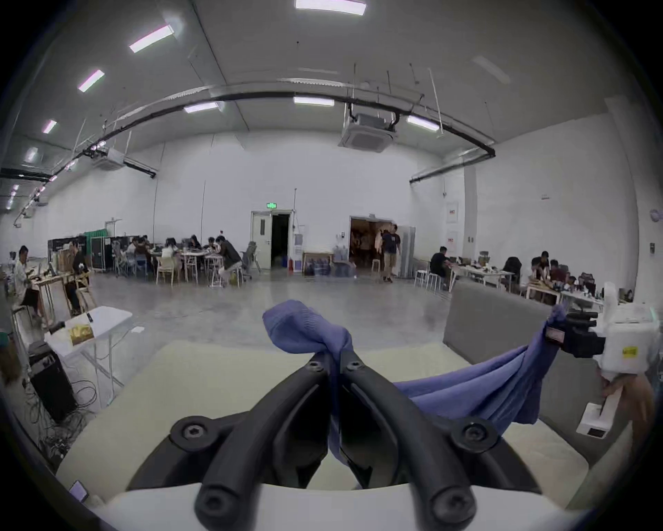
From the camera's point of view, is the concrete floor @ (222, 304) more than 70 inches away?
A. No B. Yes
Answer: B
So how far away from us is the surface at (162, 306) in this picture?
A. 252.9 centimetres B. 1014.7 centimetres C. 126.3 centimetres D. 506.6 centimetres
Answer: A
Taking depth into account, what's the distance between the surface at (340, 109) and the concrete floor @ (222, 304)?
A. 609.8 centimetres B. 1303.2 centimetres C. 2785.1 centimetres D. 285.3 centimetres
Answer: A
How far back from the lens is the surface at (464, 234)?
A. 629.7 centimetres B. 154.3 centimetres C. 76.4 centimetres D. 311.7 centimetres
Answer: A
